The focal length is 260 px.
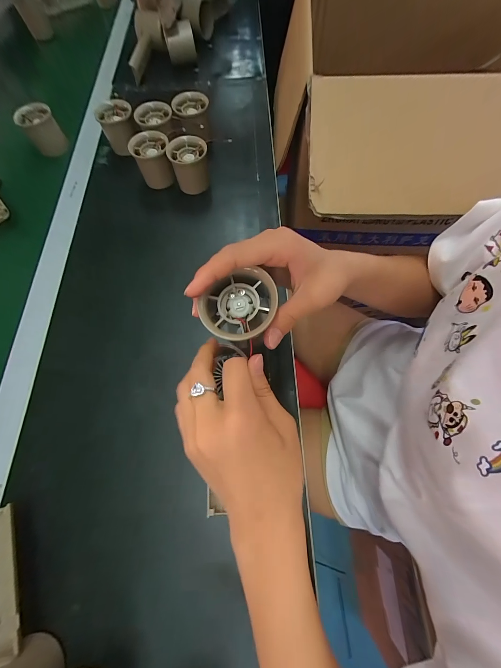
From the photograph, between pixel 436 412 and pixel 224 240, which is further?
pixel 224 240

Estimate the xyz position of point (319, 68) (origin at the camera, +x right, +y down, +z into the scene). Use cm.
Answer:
(14.4, -55.3, 55.0)

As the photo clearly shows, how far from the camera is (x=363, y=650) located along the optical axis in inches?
27.63

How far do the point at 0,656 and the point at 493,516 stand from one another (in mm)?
359

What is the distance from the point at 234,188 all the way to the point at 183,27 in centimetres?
38.9

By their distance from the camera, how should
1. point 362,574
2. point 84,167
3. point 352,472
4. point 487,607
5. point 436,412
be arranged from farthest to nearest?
point 362,574
point 84,167
point 352,472
point 436,412
point 487,607

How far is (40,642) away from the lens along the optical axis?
205 millimetres

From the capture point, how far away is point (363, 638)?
720mm

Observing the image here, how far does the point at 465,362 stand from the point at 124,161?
540mm

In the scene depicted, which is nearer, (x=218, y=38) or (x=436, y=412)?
(x=436, y=412)

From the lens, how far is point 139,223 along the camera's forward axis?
391mm

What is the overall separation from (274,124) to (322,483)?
0.713 meters

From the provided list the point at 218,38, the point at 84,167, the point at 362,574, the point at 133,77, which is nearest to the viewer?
the point at 84,167

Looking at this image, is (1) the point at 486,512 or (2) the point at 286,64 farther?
(2) the point at 286,64

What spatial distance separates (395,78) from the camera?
29.2cm

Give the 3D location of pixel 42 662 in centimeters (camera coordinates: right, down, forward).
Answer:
(-15.7, 25.0, 19.5)

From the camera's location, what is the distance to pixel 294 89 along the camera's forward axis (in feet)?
1.827

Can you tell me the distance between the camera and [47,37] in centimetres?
63.8

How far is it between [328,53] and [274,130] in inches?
6.27

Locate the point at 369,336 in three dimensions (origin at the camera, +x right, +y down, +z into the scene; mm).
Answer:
(215, 6, 465)

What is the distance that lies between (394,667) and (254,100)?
4.081 ft

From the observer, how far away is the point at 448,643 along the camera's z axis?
0.166 metres

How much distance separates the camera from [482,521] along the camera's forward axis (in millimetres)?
145
